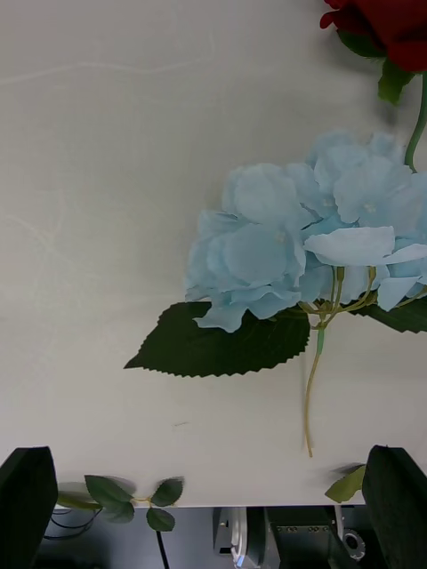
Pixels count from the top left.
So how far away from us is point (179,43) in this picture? 0.173 m.
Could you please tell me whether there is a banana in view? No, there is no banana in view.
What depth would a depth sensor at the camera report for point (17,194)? 0.209 m.
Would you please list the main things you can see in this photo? Artificial flowers, leaves, white surface, gripper fingers
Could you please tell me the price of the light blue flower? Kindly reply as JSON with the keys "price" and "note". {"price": null, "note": "The price can't be determined from the photo."}
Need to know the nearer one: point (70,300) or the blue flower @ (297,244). The blue flower @ (297,244).
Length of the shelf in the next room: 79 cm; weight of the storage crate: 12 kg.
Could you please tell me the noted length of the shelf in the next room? 79 cm
